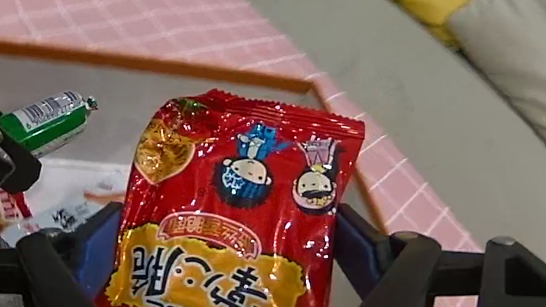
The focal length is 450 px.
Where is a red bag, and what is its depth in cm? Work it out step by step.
Position in the image: (236, 212)
Edge pixels: (123, 203), (334, 247)
Size in pixels = √((334 - 123)² + (247 - 203)²) = 216 px
Physical size ≈ 6.6 cm
Depth = focal length × physical size / size in pixels = 450 × 6.6 / 216 = 13.8 cm
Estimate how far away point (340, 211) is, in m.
0.132
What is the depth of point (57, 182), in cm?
31.6
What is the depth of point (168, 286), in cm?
11.9
